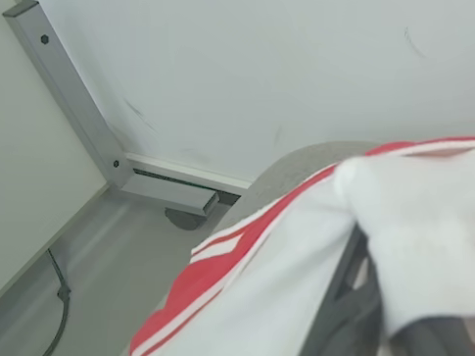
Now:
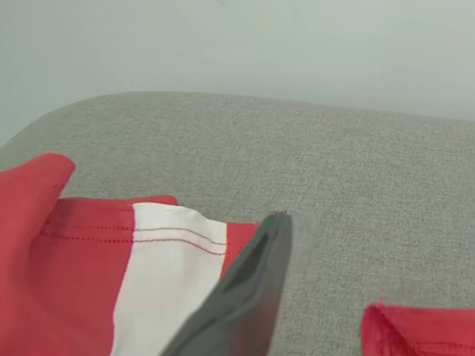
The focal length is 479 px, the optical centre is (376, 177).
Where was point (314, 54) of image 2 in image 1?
out of view
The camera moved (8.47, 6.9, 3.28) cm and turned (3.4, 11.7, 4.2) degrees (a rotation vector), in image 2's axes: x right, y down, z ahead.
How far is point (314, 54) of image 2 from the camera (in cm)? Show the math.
In image 1: out of view, so can't triangulate
Estimated depth ≈ 48.1 cm
